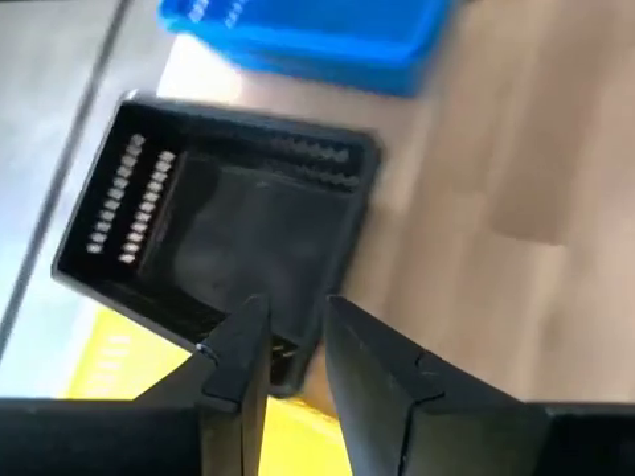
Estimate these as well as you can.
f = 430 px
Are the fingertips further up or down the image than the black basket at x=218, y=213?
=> In the image, the fingertips appear further down.
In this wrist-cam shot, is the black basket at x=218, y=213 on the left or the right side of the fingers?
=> Looks like left.
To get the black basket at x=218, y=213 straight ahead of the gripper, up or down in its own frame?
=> For pointing at the black basket at x=218, y=213, the required vertical shift in the tool frame is down.
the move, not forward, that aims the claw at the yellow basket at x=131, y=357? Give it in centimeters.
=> Move the gripper 10.8 centimetres to the left and 12.9 centimetres down.
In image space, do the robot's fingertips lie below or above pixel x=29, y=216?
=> In the image, the robot's fingertips are below pixel x=29, y=216.
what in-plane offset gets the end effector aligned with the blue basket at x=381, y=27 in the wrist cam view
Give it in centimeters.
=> Shift 6.8 centimetres to the right and 9.4 centimetres up.
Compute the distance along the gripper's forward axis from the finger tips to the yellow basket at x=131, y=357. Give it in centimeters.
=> About 16.5 centimetres.
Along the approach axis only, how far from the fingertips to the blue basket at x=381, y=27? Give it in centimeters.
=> Around 22.6 centimetres forward.
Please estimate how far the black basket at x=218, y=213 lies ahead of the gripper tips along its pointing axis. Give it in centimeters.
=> Still 20.5 centimetres.
